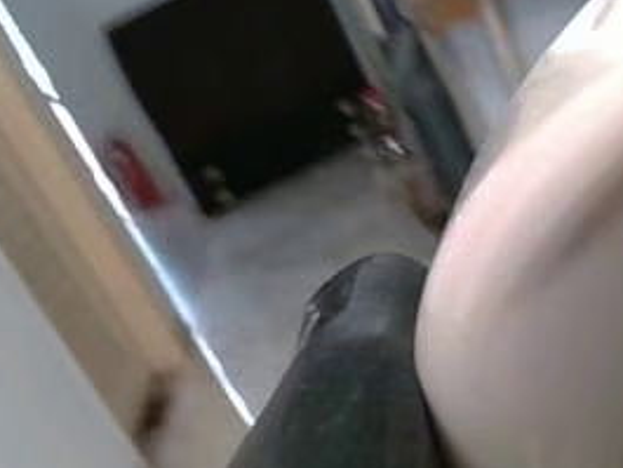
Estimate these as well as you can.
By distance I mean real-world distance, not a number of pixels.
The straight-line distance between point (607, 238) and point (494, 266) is 7 mm.
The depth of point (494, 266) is 60 mm.
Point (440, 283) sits 65 mm from the camera.
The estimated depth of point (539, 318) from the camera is 60 mm.
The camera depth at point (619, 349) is 61 mm.
